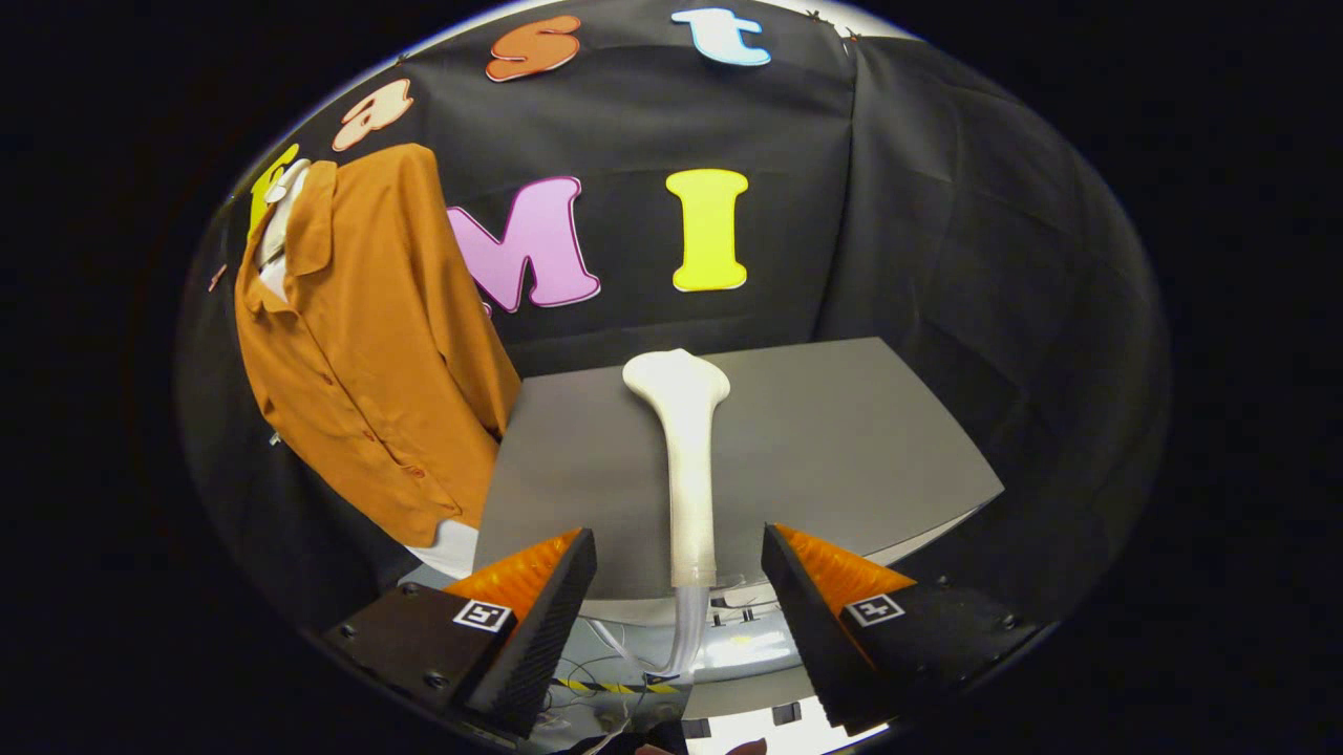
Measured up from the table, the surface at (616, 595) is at 0.0 centimeters.
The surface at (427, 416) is 8.1 centimeters above the table.
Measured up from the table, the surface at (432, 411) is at 8.7 centimeters.
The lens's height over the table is 27.7 centimeters.
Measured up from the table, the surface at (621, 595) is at 0.0 centimeters.
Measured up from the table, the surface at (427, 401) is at 10.1 centimeters.
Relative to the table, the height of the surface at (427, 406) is 9.5 centimeters.
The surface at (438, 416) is 8.0 centimeters above the table.
